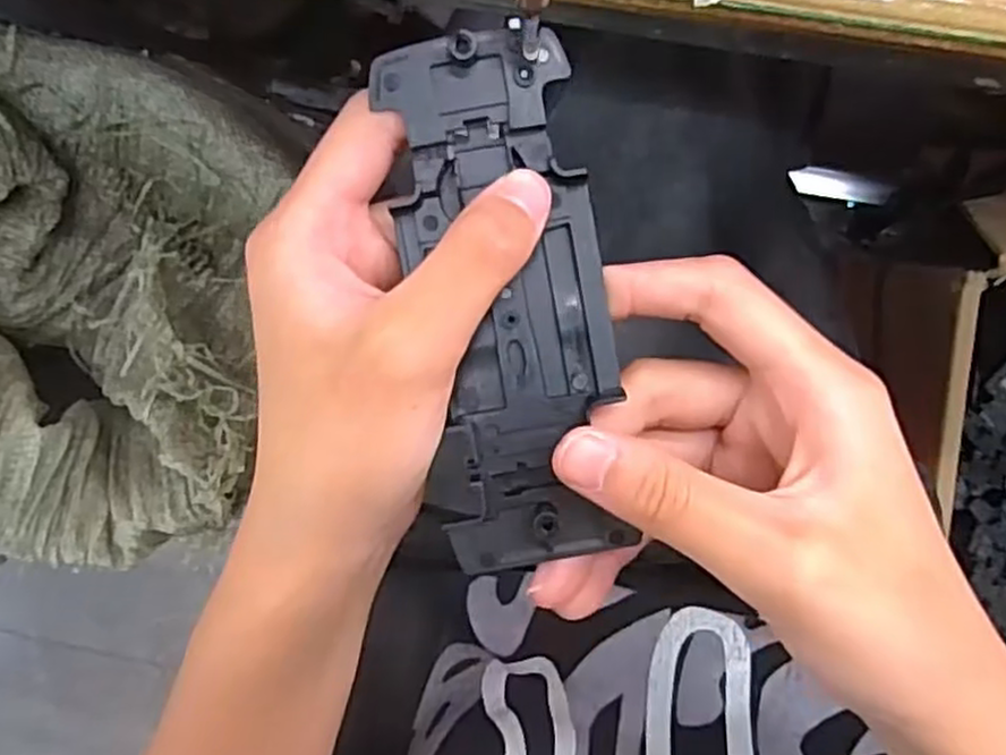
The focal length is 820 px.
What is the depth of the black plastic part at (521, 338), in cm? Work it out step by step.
Opposite edges: (462, 29), (538, 565)
Actual span ~ 13.1 cm
Apparent span = sqrt((538 - 462)**2 + (565 - 29)**2) = 541 px
Distance from the camera = focal length * actual span / apparent span = 820 * 13.1 / 541 = 19.9 cm
